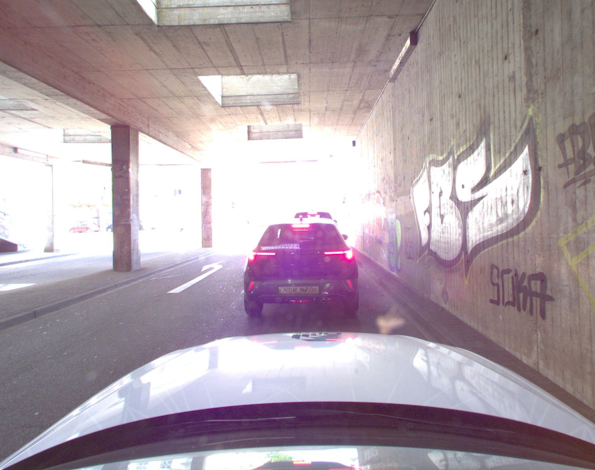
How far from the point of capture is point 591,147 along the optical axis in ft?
6.79

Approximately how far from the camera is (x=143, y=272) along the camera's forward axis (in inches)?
344

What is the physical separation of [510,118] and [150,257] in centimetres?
1296

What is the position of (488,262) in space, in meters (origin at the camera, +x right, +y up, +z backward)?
(2.23, -0.31, -3.45)

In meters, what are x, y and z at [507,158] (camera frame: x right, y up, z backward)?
(2.19, 0.79, -3.01)

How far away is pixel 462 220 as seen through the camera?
13.2 ft

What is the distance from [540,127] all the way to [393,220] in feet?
16.4

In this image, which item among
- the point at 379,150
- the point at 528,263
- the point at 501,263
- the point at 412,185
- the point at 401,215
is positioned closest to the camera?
the point at 528,263

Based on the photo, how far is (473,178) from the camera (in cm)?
370

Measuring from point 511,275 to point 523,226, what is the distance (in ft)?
1.72

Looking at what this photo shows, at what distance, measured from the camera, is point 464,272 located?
13.3 feet

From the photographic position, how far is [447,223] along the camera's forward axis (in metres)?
4.46

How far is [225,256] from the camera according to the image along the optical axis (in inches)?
505

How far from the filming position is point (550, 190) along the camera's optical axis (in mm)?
2486

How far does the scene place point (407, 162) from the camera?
6.19m

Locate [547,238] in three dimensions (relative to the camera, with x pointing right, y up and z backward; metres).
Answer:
(2.19, -0.02, -2.55)

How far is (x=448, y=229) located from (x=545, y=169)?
2012 mm

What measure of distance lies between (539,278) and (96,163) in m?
20.4

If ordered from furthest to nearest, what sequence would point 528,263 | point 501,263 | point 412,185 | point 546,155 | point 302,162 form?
point 302,162
point 412,185
point 501,263
point 528,263
point 546,155

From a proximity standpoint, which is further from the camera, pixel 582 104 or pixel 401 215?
pixel 401 215

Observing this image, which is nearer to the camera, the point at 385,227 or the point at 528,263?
the point at 528,263

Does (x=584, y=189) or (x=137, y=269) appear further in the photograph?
(x=137, y=269)

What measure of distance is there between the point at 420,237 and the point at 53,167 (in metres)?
18.5
